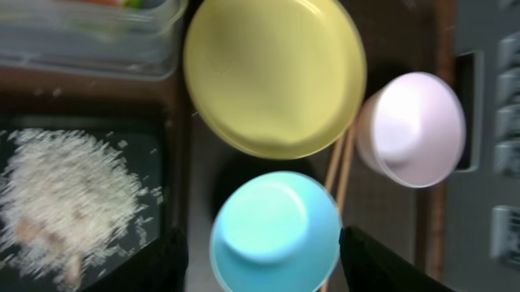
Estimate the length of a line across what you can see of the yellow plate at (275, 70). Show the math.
Actual size ≈ 18.3 cm
Opposite edges: (186, 79), (365, 79)
Size in the image = 365 - 186 = 179 px
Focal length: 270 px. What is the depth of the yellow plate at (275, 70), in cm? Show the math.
Depth = focal length × actual size / size in the image = 270 × 18.3 / 179 = 27.6 cm
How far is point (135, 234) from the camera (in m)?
0.238
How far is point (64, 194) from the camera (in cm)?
21.5
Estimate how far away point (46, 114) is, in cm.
22.0
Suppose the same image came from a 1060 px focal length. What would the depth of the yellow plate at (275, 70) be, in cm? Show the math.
Depth = focal length × actual size / size in the image = 1060 × 18.3 / 179 = 108.4 cm
